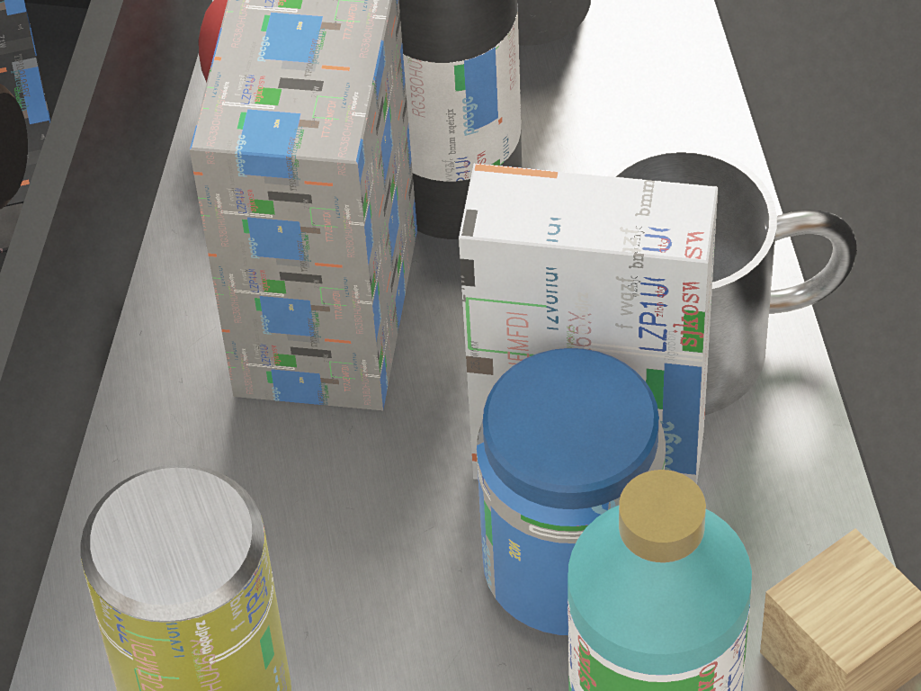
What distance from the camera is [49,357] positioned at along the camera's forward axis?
110.6 cm

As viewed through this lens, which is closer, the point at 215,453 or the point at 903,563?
the point at 215,453

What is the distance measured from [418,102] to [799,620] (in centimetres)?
27.1

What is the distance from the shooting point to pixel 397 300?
1187mm

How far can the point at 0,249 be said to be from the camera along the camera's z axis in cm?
123.0

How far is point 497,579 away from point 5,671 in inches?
7.71

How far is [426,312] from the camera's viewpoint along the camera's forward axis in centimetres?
120.6

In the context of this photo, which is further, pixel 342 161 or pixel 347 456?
pixel 347 456

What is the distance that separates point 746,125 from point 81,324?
319mm

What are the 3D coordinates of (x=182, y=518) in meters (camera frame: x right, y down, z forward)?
(-0.100, 0.062, 1.002)

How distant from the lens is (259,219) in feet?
3.546

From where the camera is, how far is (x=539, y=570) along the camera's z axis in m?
1.067

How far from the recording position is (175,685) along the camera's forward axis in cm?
101.9

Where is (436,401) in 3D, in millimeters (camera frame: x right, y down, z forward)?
(-10, 24, 1178)

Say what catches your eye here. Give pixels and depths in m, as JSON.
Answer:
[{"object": "box", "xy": [308, 197], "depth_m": 1.066}]

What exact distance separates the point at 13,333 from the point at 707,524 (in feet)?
0.896

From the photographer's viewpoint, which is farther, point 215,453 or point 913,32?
point 913,32

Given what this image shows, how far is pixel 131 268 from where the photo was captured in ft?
4.006
